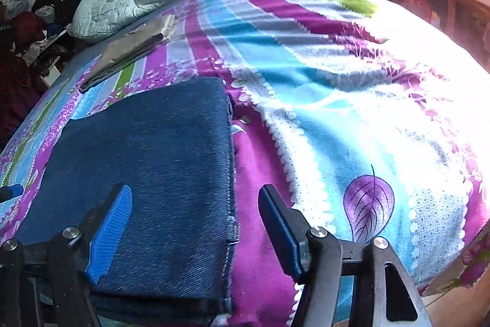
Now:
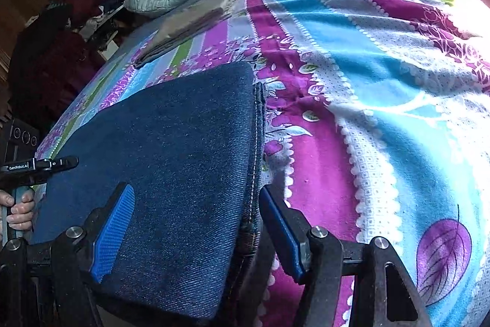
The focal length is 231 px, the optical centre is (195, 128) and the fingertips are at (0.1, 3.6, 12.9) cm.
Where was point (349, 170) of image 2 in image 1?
[275, 152]
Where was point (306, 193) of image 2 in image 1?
[247, 176]
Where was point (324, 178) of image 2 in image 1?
[258, 163]
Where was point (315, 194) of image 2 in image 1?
[253, 176]
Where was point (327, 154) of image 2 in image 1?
[257, 144]
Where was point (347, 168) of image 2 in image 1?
[274, 151]
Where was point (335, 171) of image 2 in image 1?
[265, 156]
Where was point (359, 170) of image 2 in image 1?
[283, 151]
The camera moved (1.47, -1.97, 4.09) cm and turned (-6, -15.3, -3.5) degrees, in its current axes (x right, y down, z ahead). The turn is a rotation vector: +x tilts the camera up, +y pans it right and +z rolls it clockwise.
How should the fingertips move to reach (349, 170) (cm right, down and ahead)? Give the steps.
Match in image 1: (275, 152)
Lens distortion: too large to triangulate
Depth by eye ≈ 12.7 cm
Right of the camera ≈ 10.3 cm
Down from the camera ≈ 2.8 cm
From the fingertips = (right, down, depth) - fingertips = (10.3, 2.8, 12.7) - (0.1, 3.6, 12.9) = (10.2, -0.8, -0.2) cm
Between the fingers? no
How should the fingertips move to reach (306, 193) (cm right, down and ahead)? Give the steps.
Match in image 1: (247, 176)
Lens distortion: too large to triangulate
Depth by eye ≈ 13.8 cm
Right of the camera ≈ 7.5 cm
Down from the camera ≈ 4.4 cm
From the fingertips = (right, down, depth) - fingertips = (7.5, 4.4, 13.8) - (0.1, 3.6, 12.9) = (7.4, 0.8, 0.9) cm
Between the fingers? no
